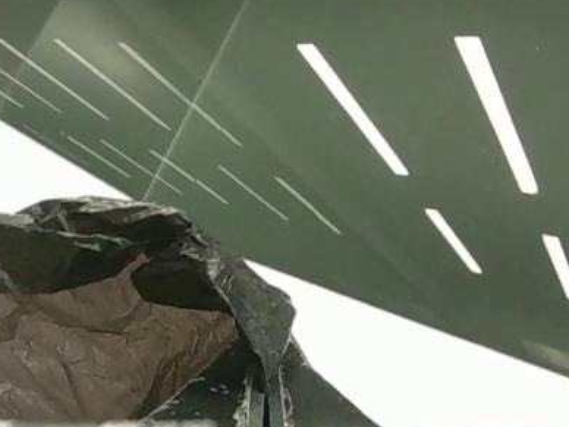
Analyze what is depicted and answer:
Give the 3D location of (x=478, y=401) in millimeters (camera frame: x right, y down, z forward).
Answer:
(242, 234, 704)

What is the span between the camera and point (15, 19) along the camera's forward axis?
196.6 cm

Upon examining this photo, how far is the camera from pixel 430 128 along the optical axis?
0.973 m

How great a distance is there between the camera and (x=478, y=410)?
2.290 feet

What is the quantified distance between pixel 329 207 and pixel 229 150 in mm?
334

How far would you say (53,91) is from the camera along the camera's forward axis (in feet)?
6.075

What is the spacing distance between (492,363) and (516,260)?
0.159 m

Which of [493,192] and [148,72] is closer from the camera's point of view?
[493,192]

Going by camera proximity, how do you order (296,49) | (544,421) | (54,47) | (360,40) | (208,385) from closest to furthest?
1. (208,385)
2. (544,421)
3. (360,40)
4. (296,49)
5. (54,47)

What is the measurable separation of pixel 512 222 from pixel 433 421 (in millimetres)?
303

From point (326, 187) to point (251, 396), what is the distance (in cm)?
98.3

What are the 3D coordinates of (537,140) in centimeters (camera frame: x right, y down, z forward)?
(36.6, -10.5, 84.6)

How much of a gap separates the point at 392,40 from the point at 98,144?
0.887 meters

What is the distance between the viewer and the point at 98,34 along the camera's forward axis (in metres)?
1.865

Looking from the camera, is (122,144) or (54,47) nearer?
(122,144)

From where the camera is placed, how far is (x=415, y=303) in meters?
0.872

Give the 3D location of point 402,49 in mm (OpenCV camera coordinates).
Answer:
(215, -299, 1078)

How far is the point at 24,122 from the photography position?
1.874 metres

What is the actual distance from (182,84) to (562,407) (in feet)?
3.787

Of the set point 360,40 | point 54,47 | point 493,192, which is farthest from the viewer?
point 54,47

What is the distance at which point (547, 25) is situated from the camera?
908 mm

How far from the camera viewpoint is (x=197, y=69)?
57.82 inches
